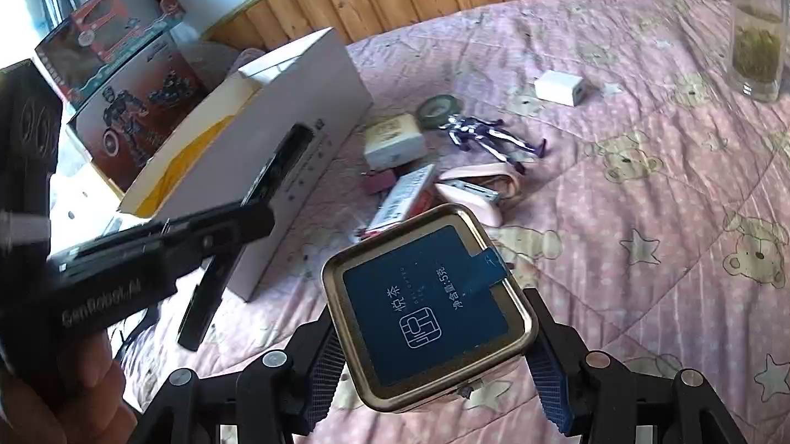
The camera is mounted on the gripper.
(1) The blue label less wide than 0.02 metres?
Solution: no
(2) Camera-to-box @ [168, 94] range, in m?
Solution: 0.730 metres
(3) Please tell me the depth of the white cube @ [553, 86] as seen from the camera. I need it in m.
Solution: 0.298 metres
